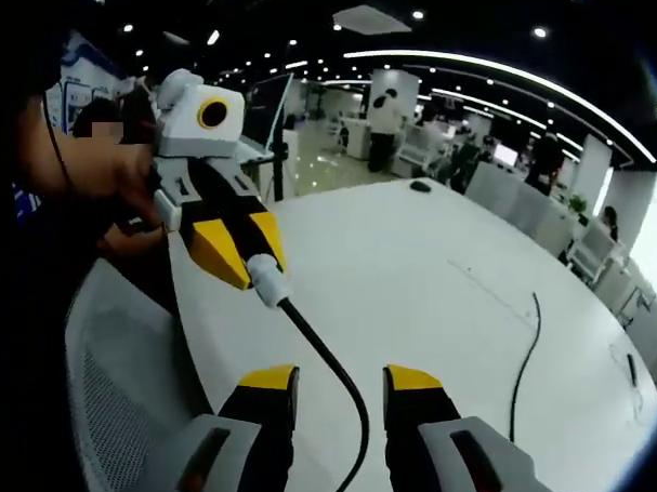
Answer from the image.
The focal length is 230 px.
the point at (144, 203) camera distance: 6.0 in
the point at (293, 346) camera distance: 12.0 in
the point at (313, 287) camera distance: 16.0 in
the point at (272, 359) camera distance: 11.1 in
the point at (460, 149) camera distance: 85.4 in
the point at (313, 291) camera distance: 15.7 in
